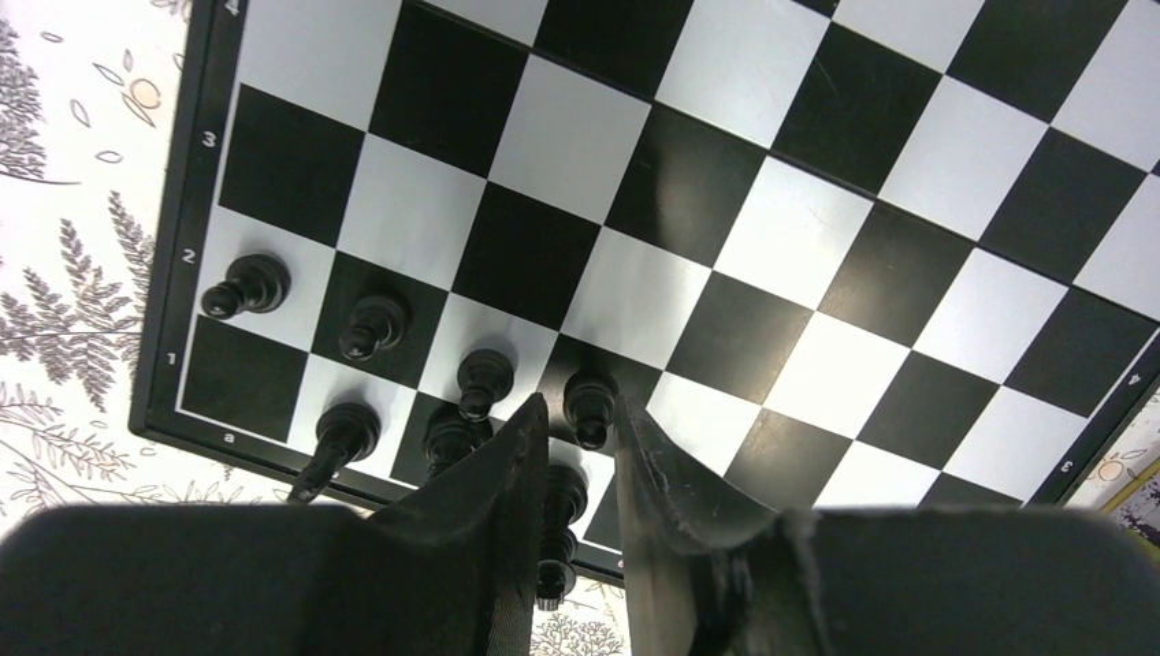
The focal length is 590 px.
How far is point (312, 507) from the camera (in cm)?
3.4
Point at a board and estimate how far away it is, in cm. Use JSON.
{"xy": [783, 205], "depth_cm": 15.2}
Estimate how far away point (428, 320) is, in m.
0.162
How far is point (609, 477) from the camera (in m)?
0.180
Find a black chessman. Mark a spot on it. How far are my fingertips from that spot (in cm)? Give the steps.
Where the fingertips would meet: at (582, 407), depth ~ 14.9 cm
Black chessman: at (252, 290), depth ~ 14.7 cm
Forward = object depth - fingertip depth = 14.7 - 14.9 = -0.2 cm
Right of the fingertips ~ -8.3 cm
Down from the fingertips ~ -2.9 cm
Straight-line distance = sqrt(forward**2 + right**2 + down**2) = sqrt((-0.2)**2 + (-8.3)**2 + (-2.9)**2) = 8.8 cm
